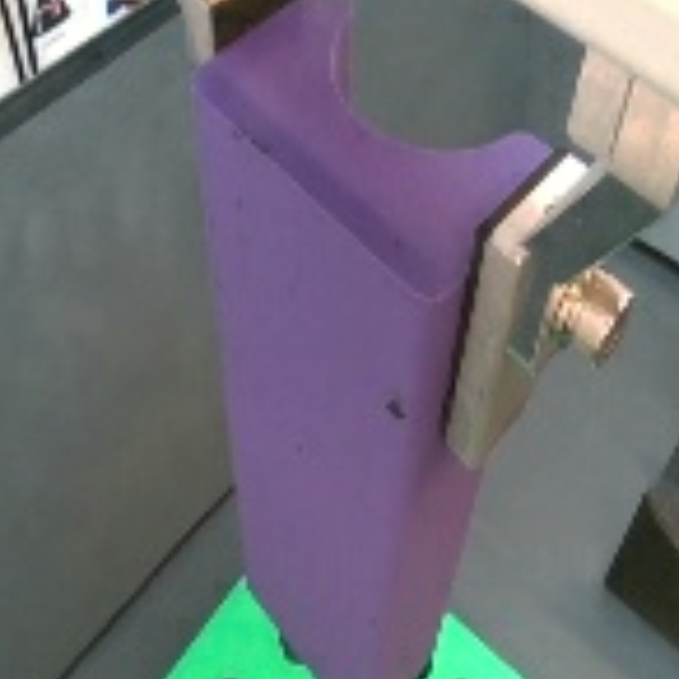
Depth comparison between point x=2, y=109 and point x=258, y=253: which is farther?
Options: point x=258, y=253 | point x=2, y=109
point x=2, y=109
Depth comparison between point x=299, y=58 and point x=58, y=109: which is farther?
Options: point x=299, y=58 | point x=58, y=109
point x=58, y=109
Depth comparison between point x=597, y=509 and point x=211, y=183: which is farther?
Options: point x=597, y=509 | point x=211, y=183
point x=597, y=509
I'd like the distance from the camera to point x=220, y=388.
Options: 27.2cm | 47.6cm | 145.6cm | 83.3cm
47.6cm
how far is it point x=597, y=509 to point x=2, y=109
Options: 316.7cm | 80.8cm | 40.8cm | 159.9cm
40.8cm
Can you estimate how far point x=58, y=109 is from point x=258, y=253?
Options: 32.7cm | 50.5cm
32.7cm
